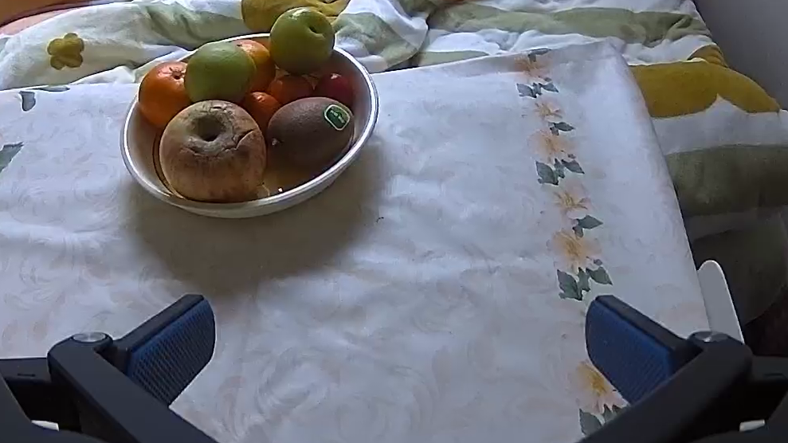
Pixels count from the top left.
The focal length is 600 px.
Input: Which half, top or bottom, does the bowl near x=141, y=136 occupy after the frame is given a three-quarter turn anticlockwise?
[a] bottom
[b] top
Output: b
Input: To centre the bowl near x=141, y=136, which direction would be productive to pan, right or left?
[a] left
[b] right
Output: a
